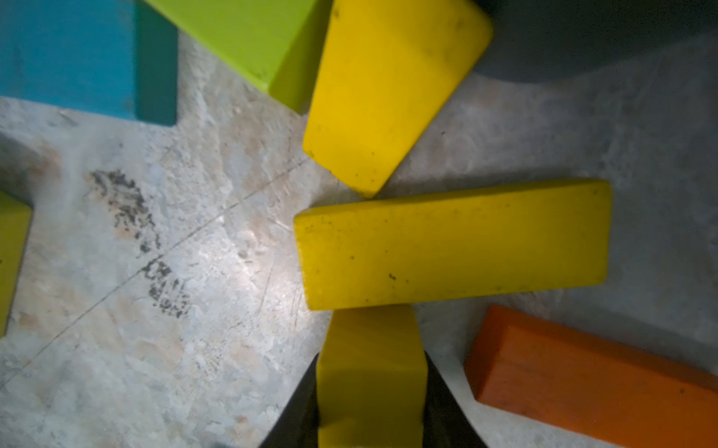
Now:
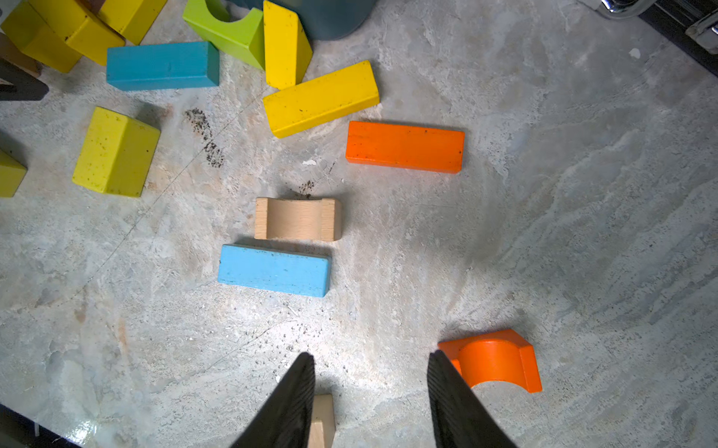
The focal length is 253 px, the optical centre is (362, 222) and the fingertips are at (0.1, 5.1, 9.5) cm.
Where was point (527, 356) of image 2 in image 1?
out of view
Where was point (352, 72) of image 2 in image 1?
[552, 208]
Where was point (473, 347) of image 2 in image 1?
out of view
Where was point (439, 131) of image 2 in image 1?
[709, 396]
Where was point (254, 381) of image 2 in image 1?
out of view
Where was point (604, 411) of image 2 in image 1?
out of view
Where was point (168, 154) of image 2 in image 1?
[58, 264]
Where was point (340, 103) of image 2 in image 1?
[500, 285]
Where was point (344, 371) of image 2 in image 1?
out of view
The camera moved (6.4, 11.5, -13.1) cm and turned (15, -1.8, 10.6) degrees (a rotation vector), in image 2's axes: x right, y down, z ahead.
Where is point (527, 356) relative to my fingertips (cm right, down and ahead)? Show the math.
Match in image 1: out of view, so can't triangulate
Estimated depth ≈ 17.1 cm
Right of the camera ≈ 11.2 cm
Down from the camera ≈ 8.5 cm
Offset = (right, down, depth) - fingertips = (11.2, 8.5, 17.1) - (0.1, 5.1, 9.5) = (11.1, 3.4, 7.6) cm
Between the fingers? no
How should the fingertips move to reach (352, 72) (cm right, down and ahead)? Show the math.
Match in image 1: (552, 208)
Lens distortion: small
Corrected for the turn = (552, 208) rotated by (-15, 1.8, -10.6) degrees = (565, 238)
Shift in x = 565 - 352 = 213 px
Pixels from centre = 565 - 362 = 203 px
Depth = (focal length * move right - pixels from centre * move ahead) / shift = (253 * 6.4 - 203 * (-13.1)) / 213 = (1619.2 - (-2659.3)) / 213 = 4278.5 / 213 = 20.1 cm
Right of the camera ≈ -0.8 cm
Down from the camera ≈ -11.2 cm
Offset = (right, down, depth) - fingertips = (-0.8, -11.2, 20.1) - (0.1, 5.1, 9.5) = (-0.9, -16.3, 10.6) cm
Between the fingers? no
